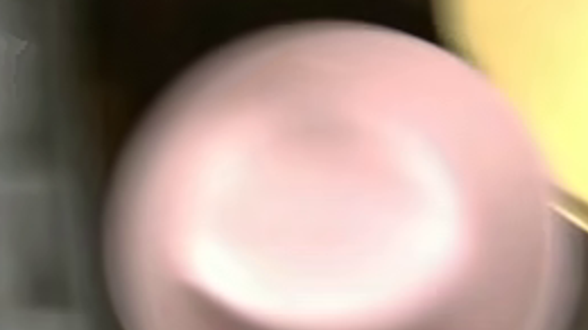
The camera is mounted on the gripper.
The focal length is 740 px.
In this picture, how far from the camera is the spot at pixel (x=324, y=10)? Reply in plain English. In camera coordinates, the spot at pixel (x=324, y=10) has a depth of 0.263 m.
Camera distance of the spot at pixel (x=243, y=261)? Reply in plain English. The photo places the spot at pixel (x=243, y=261) at a depth of 0.248 m.
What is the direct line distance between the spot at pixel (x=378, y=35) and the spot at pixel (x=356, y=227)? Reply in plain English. The actual distance between the spot at pixel (x=378, y=35) and the spot at pixel (x=356, y=227) is close to 0.063 m.
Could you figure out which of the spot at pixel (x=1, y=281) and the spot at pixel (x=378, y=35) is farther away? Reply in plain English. Between the spot at pixel (x=1, y=281) and the spot at pixel (x=378, y=35), the object deeper in the scene is the spot at pixel (x=378, y=35).
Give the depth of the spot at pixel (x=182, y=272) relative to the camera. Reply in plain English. In this image, the depth of the spot at pixel (x=182, y=272) is roughly 0.238 m.
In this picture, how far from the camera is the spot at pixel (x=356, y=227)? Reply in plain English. The scene depth at the spot at pixel (x=356, y=227) is 0.252 m.
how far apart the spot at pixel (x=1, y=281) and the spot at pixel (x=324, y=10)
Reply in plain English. The 3D distance between the spot at pixel (x=1, y=281) and the spot at pixel (x=324, y=10) comes to 0.154 m.
